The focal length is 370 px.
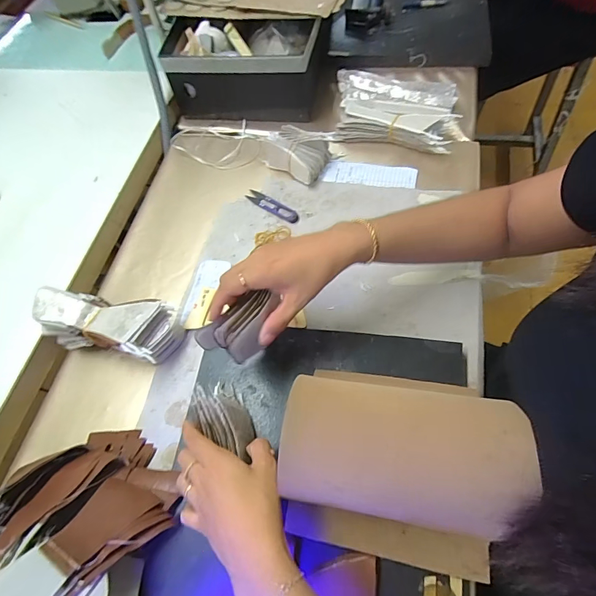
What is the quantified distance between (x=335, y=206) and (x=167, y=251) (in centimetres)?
26.8

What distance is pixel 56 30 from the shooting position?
0.833 meters

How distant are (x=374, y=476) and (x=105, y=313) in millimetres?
364

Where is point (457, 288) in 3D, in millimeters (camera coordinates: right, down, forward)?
(204, -12, 469)

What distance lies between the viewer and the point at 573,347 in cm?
23.3

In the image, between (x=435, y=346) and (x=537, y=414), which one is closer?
(x=537, y=414)

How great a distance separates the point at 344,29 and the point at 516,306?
2.005 ft

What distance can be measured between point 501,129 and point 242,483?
2.021 metres

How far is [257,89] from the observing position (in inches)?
24.12

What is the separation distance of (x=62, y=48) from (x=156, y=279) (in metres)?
0.669

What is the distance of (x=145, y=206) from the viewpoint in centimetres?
60.9

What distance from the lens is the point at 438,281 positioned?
47.5 centimetres

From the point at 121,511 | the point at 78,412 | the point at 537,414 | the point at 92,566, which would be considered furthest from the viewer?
the point at 78,412

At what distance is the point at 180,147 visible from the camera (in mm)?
646

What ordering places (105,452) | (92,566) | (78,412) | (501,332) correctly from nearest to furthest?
(92,566) < (105,452) < (78,412) < (501,332)

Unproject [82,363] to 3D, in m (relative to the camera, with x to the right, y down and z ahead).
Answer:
(-0.289, 0.089, 0.491)

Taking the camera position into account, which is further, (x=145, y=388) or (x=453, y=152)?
(x=453, y=152)

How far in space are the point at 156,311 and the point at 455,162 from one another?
0.493 m

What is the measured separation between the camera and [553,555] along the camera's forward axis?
20.1 cm

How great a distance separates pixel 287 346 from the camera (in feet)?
1.448

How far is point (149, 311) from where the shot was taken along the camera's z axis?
441 mm

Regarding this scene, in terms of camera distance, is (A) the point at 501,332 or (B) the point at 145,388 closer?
(B) the point at 145,388

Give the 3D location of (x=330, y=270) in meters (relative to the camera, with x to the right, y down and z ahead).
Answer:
(0.032, -0.027, 0.356)
